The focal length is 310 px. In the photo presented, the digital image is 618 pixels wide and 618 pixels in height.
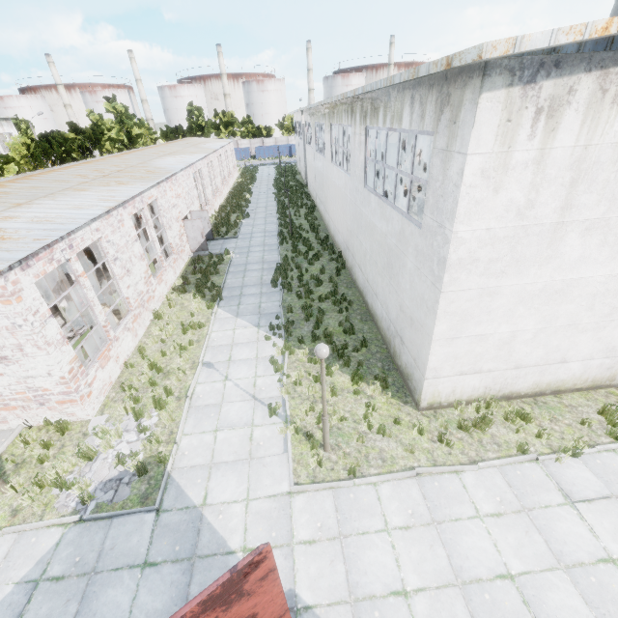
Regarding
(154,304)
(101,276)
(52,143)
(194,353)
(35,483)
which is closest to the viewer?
(35,483)

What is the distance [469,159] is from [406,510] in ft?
23.6

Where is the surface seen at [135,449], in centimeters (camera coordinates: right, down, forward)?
(-472, 383, 841)

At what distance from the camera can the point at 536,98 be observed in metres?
5.06

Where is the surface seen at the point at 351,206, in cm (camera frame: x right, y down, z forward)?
(202, -494, 1484)

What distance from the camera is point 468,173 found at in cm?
557

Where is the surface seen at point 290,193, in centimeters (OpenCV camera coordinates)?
(-216, -1325, 3547)

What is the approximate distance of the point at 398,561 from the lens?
6.00 metres

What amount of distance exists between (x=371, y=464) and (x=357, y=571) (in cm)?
219

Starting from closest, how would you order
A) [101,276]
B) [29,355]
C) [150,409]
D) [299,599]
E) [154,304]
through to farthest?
[299,599] → [29,355] → [150,409] → [154,304] → [101,276]

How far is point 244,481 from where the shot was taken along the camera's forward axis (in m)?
7.52

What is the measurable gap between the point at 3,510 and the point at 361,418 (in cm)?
899

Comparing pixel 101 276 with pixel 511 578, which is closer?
pixel 511 578

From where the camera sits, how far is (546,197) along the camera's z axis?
595 centimetres

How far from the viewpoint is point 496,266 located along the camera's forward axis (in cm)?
665

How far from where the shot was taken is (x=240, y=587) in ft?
12.2

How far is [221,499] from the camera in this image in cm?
718

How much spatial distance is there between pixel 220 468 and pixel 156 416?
9.59 ft

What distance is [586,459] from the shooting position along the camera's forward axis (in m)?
7.48

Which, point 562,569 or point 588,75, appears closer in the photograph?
point 588,75

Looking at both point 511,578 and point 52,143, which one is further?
point 52,143

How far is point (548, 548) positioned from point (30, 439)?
1289 cm

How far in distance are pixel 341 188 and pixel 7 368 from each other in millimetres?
15261
